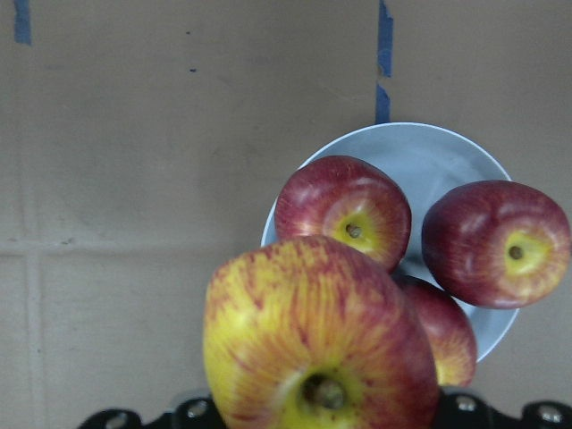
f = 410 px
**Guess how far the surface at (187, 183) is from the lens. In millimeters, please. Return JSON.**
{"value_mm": 281}

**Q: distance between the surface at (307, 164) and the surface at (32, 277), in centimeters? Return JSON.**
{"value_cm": 20.2}

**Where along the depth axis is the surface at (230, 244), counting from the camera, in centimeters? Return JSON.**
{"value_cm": 28.7}

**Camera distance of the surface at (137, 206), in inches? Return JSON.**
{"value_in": 11.0}

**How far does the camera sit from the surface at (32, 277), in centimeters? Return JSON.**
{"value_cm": 28.1}

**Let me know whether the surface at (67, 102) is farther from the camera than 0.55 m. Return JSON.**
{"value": false}

